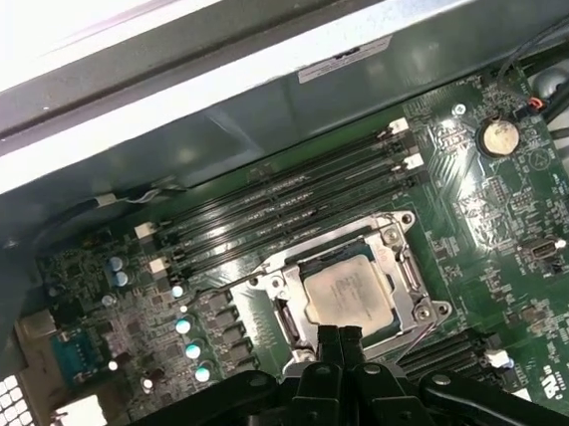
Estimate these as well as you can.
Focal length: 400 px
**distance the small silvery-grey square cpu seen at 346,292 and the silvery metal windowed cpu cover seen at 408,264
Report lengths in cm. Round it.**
4

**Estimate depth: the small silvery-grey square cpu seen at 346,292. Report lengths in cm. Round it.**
22

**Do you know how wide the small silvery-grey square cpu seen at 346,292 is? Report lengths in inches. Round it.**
2

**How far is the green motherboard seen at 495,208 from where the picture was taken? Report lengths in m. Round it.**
0.23

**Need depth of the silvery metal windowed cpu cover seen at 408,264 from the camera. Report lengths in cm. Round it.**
22

